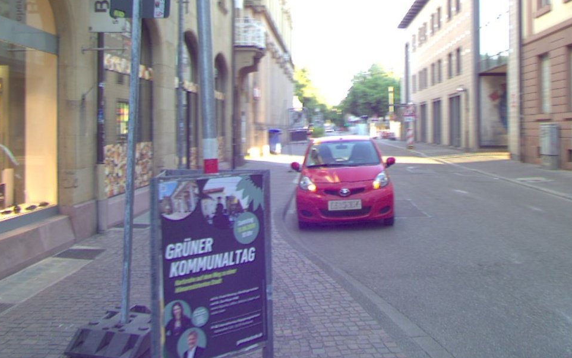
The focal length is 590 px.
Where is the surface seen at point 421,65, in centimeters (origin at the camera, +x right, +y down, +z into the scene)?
(1157, -931, 4940)

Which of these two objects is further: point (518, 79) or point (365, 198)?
point (518, 79)

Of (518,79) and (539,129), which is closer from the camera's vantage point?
(539,129)

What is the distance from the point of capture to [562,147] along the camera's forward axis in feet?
65.2

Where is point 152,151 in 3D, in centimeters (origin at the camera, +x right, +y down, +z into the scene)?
(-261, -52, 1166)

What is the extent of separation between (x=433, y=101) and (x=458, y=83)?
8.86m

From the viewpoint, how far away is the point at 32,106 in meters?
7.71

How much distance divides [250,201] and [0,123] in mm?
5174

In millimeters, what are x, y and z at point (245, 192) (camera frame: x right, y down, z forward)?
(-919, 281, 13701)

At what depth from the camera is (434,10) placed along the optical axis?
42925mm

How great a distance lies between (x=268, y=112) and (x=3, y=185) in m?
26.3

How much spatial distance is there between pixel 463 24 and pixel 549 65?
13309 millimetres

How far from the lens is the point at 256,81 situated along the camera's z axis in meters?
29.1

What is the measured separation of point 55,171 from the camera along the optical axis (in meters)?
7.59

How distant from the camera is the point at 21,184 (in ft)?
26.0

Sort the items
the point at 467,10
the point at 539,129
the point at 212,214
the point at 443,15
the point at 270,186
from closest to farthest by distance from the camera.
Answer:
1. the point at 212,214
2. the point at 270,186
3. the point at 539,129
4. the point at 467,10
5. the point at 443,15

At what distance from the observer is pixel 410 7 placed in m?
50.4

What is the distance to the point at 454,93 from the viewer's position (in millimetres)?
37241

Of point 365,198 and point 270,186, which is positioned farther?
point 270,186

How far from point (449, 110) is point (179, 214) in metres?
31.4

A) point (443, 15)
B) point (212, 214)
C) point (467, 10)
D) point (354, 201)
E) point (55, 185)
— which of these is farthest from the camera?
point (443, 15)

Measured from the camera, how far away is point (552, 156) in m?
20.1

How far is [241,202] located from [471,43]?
24.4 m
